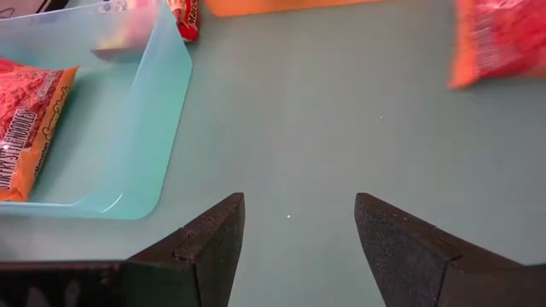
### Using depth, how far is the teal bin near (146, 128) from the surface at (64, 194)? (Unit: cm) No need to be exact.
12 centimeters

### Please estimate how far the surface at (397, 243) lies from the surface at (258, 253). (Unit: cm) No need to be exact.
13 centimeters

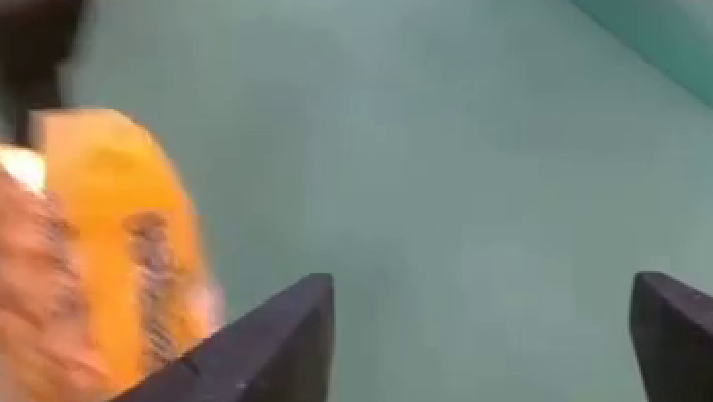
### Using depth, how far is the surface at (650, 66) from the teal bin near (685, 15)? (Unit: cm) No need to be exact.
5 centimeters

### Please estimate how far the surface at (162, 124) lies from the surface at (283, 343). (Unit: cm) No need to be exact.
26 centimeters

